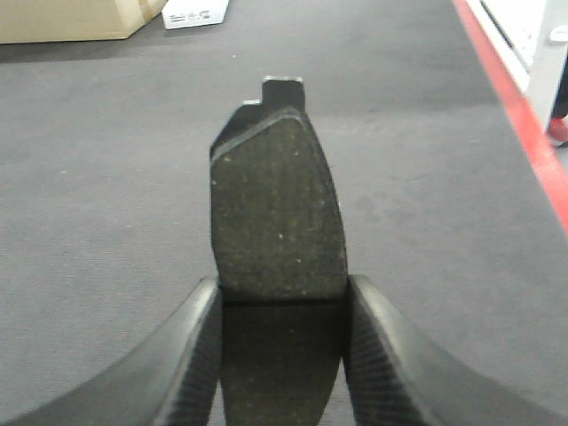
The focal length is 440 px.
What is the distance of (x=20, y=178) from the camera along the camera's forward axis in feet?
2.019

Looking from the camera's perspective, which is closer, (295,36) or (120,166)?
(120,166)

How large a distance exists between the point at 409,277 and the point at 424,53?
20.58 inches

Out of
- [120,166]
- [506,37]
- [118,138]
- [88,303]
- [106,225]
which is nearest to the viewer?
[88,303]

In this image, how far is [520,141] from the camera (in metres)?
0.545

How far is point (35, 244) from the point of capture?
1.649 ft

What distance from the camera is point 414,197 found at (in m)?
0.488

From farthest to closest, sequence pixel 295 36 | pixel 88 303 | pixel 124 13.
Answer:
pixel 124 13, pixel 295 36, pixel 88 303

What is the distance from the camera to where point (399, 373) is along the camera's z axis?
77 mm

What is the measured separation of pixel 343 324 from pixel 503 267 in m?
0.334

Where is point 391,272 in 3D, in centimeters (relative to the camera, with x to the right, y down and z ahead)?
(10.0, 6.8, 41.0)

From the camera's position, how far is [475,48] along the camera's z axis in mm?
775

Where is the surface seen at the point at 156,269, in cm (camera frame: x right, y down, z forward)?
(-13.0, 7.2, 44.8)

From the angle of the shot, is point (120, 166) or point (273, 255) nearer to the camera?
point (273, 255)

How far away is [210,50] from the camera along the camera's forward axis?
92.9 cm

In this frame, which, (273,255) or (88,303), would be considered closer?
(273,255)

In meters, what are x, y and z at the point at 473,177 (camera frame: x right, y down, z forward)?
(0.214, -0.024, 0.501)

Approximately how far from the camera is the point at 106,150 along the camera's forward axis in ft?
2.128

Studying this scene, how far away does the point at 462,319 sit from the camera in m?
0.363

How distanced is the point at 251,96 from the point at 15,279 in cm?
43.5

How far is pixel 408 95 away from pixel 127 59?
1.977ft

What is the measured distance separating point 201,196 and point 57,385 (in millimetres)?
248

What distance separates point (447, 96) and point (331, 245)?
0.611 m
